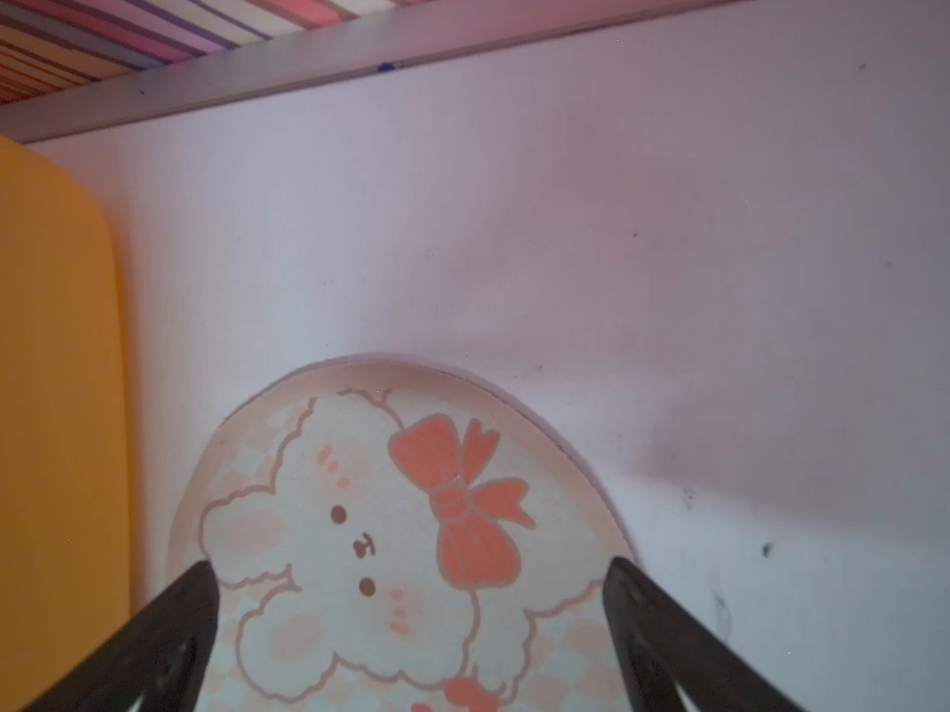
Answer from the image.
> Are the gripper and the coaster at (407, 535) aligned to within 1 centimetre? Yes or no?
No.
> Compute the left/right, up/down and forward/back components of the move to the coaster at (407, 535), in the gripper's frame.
Left by 0.4 cm, down by 2.4 cm, forward by 3.4 cm.
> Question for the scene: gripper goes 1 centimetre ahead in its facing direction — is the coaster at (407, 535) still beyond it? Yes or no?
Yes.
